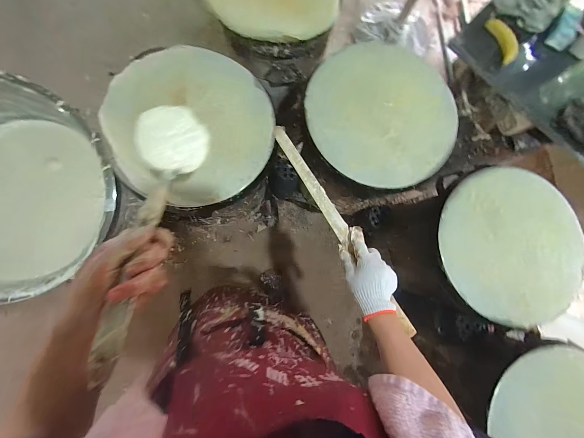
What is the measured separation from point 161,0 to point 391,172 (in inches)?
73.39

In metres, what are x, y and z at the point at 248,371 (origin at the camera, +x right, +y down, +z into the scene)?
(-0.049, 0.171, 0.284)

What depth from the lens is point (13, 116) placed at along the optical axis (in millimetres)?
765

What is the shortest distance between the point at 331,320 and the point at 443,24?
2278 millimetres

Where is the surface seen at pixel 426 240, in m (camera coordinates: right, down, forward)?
(0.452, 0.071, 0.848)

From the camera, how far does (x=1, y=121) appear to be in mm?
751

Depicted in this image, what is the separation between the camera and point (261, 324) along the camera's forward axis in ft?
1.478

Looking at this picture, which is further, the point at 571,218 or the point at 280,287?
the point at 280,287

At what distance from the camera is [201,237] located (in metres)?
1.347

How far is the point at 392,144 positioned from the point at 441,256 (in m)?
0.304

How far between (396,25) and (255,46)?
1.433 m

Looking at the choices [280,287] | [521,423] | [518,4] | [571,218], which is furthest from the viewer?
[280,287]

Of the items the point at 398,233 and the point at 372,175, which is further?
the point at 398,233

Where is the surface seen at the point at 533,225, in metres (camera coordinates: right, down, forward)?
(0.625, 0.017, 0.655)

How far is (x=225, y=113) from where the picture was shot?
2.037 feet

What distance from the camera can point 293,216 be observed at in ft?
4.624

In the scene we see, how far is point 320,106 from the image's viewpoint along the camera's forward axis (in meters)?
0.626

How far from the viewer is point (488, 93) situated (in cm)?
78.6

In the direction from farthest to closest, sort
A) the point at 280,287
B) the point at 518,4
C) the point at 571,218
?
the point at 280,287
the point at 518,4
the point at 571,218

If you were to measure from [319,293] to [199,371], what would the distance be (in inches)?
45.89

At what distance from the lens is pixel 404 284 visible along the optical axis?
3.158ft

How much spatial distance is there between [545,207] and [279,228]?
1.048m
